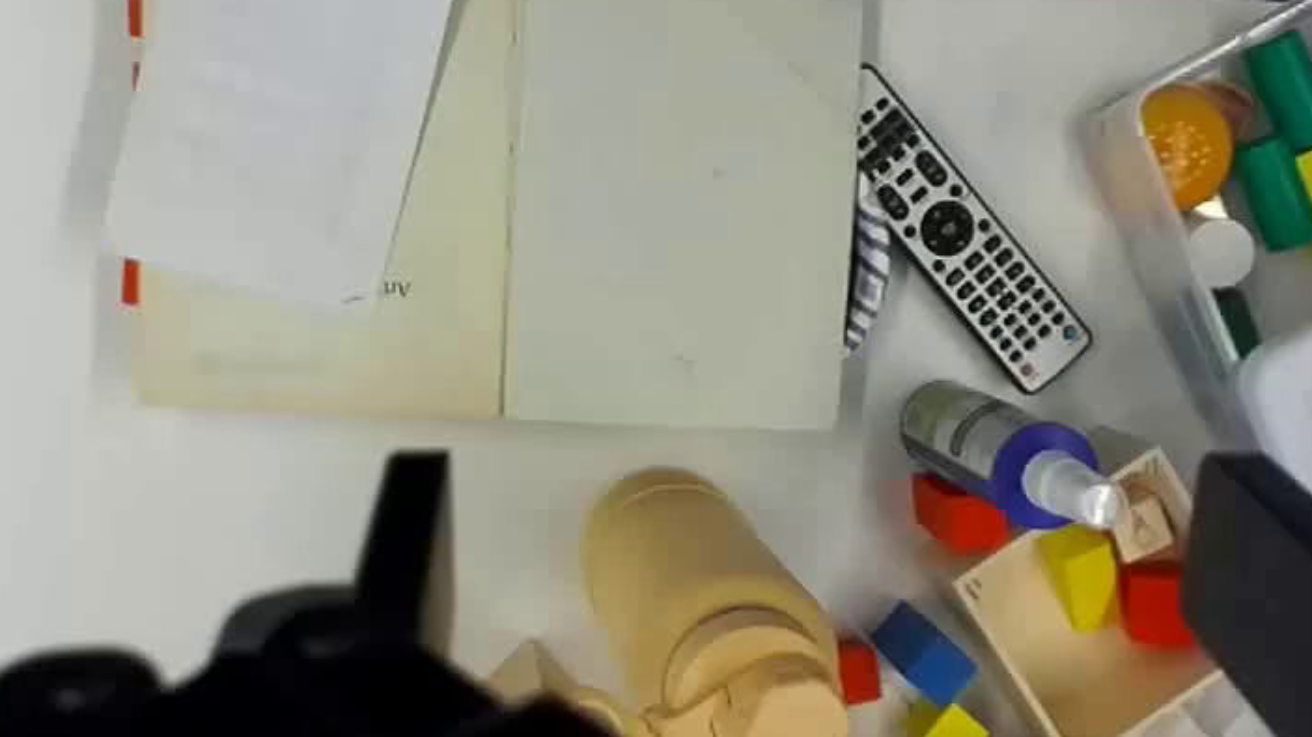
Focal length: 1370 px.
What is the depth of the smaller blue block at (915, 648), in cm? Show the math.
Physical span: about 5.7 cm
Opposite edges: (884, 620), (962, 690)
Span in pixels = sqrt((962 - 884)^2 + (690 - 620)^2) = 105 px
Distance from the camera = focal length * physical span / span in pixels = 1370 * 5.7 / 105 = 74.4 cm
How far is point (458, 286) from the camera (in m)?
0.70
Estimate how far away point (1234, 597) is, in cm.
14.9
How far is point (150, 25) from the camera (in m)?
0.66
